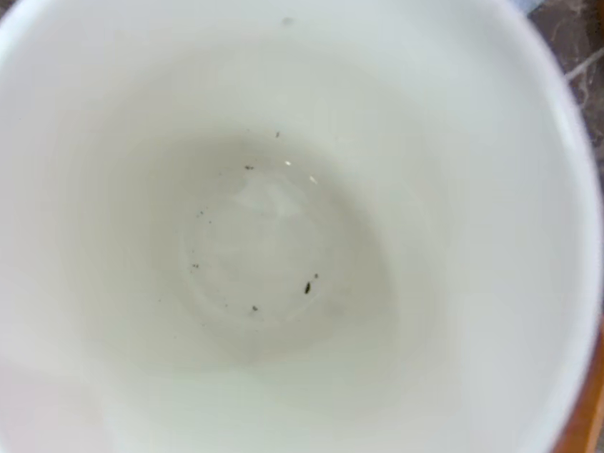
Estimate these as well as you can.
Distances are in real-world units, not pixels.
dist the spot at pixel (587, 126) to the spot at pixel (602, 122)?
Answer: 6 mm.
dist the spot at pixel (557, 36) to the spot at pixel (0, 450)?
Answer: 248 mm.
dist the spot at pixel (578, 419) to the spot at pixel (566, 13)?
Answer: 159 mm.
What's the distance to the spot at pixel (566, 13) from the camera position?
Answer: 230 mm.
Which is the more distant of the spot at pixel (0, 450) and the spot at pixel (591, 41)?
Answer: The spot at pixel (591, 41).
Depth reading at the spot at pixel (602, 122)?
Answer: 226 mm.
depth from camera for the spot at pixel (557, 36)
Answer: 229 mm.
